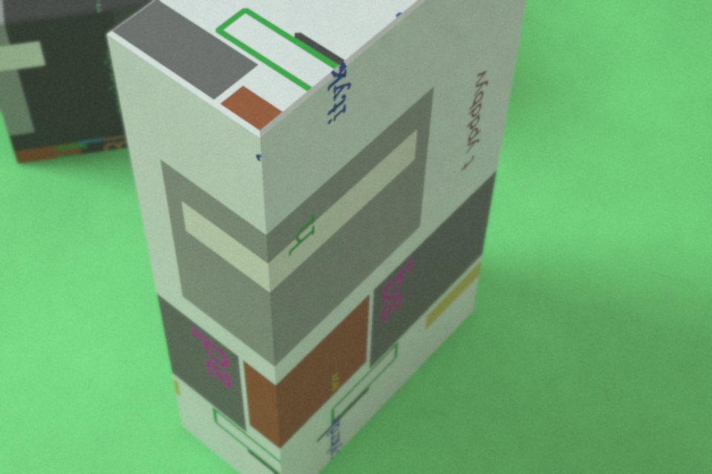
Question: Find the distance between the spot at [103, 220] and the camera. I need it in m.
Answer: Approximately 0.431 meters

Question: Which has the lower depth value, the spot at [92, 1] or the spot at [185, 148]?
Answer: The spot at [185, 148]

Question: What's the camera's distance to the spot at [560, 41] in m?
Answer: Approximately 0.488 meters

